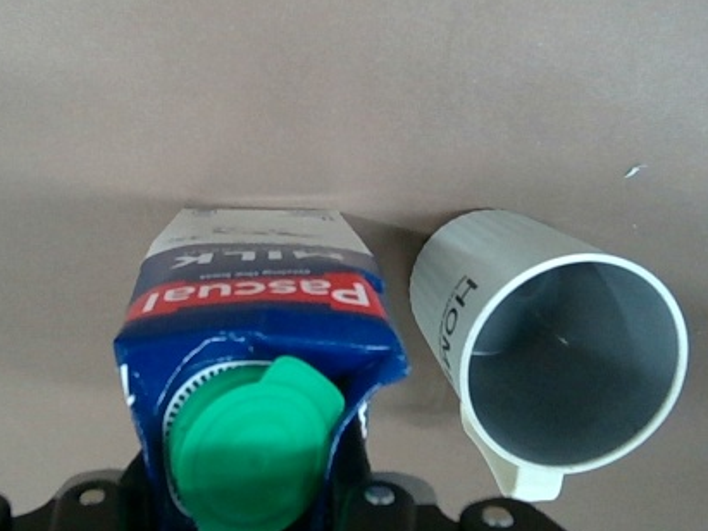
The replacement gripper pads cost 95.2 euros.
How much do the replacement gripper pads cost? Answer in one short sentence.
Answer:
The replacement gripper pads cost 95.2 euros.
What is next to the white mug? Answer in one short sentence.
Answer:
A blue carton is next to the white mug.
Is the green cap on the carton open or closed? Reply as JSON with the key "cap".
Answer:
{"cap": "closed"}
Of the two, the milk near [254, 316] and the spot at [683, 273], which is closest to the camera? Format: JSON
Answer:
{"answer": "milk near [254, 316]"}
is the camera less than 20 in away from the spot at [54, 52]
Format: JSON
Answer:
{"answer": true}
I'd like the distance from the camera to the spot at [302, 314]. Give it in inches. Format: JSON
Answer:
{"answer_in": 5.1}
please estimate depth for the cup near [555, 349]
Give it in inches. Format: JSON
Answer:
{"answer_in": 12.2}
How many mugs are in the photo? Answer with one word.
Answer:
One
